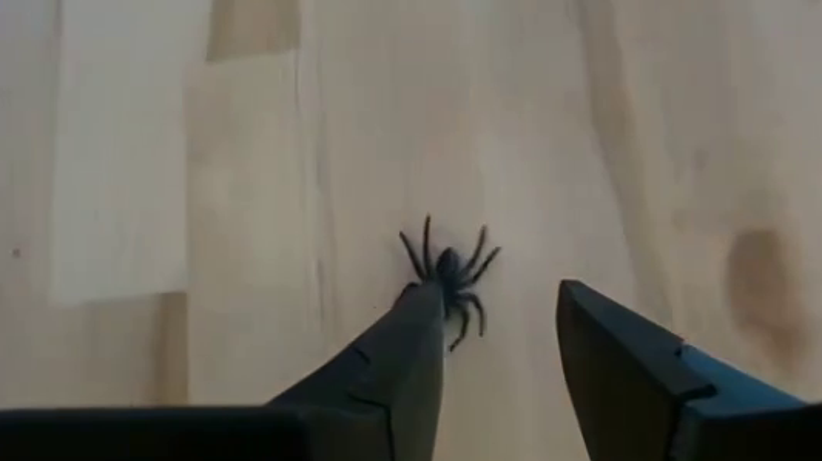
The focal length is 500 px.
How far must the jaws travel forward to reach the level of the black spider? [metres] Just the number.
0.03
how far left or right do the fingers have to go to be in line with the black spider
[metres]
0.01 to the left
